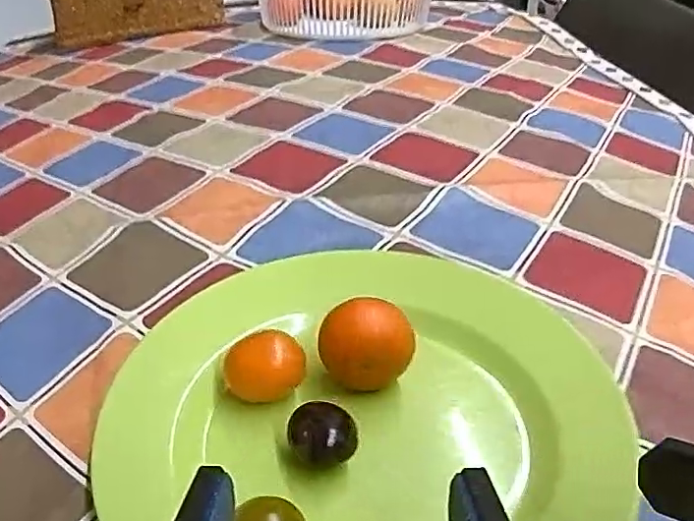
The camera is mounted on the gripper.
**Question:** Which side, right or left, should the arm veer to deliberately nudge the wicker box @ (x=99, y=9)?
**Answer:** Left

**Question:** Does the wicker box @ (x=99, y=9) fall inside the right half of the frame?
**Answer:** No

